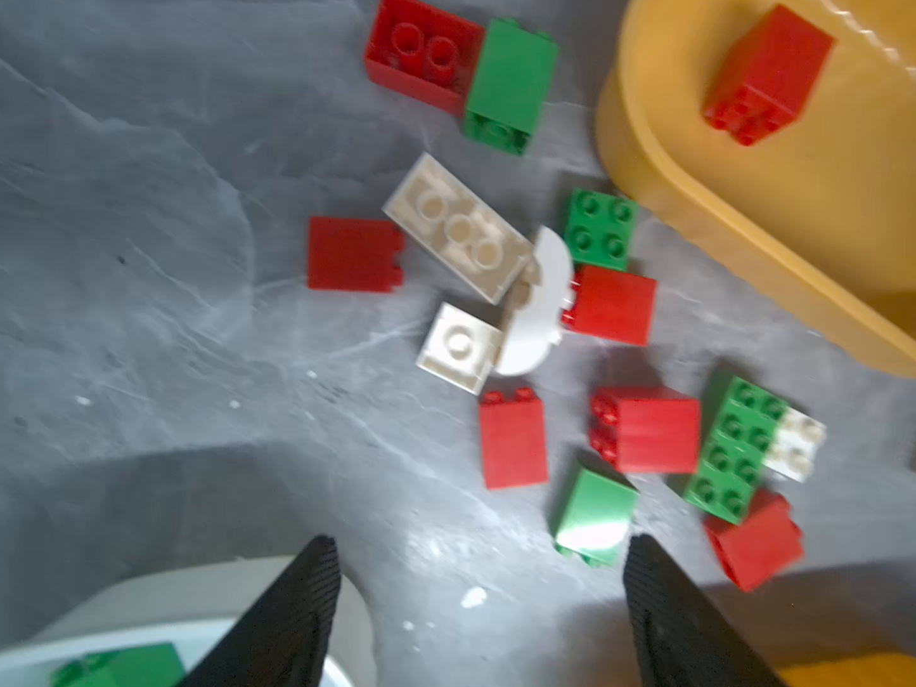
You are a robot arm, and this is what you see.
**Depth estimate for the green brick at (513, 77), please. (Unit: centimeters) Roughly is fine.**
Measured from the camera, the green brick at (513, 77) is 19 centimeters away.

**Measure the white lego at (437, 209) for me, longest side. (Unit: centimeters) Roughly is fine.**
Lengthwise, the white lego at (437, 209) comes in at around 6 centimeters.

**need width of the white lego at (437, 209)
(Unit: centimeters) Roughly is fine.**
For the white lego at (437, 209), the width is 3 centimeters.

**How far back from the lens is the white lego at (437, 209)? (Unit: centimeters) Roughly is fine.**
In camera coordinates, the white lego at (437, 209) has a depth of 19 centimeters.

